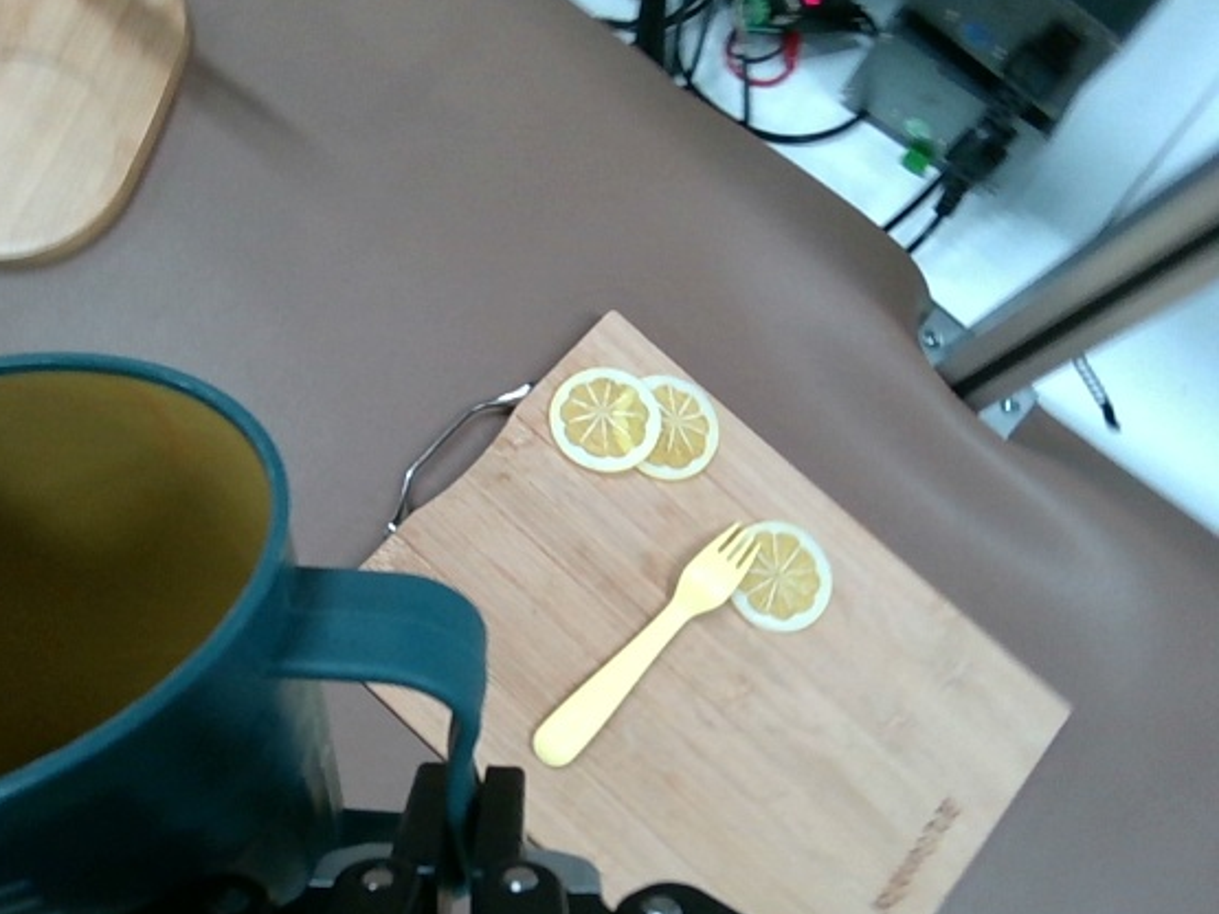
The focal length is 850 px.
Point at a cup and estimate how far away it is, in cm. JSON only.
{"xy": [73, 636], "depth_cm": 15.5}
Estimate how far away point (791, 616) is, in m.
0.444
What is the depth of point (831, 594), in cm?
44.9
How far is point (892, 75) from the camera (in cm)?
51.8
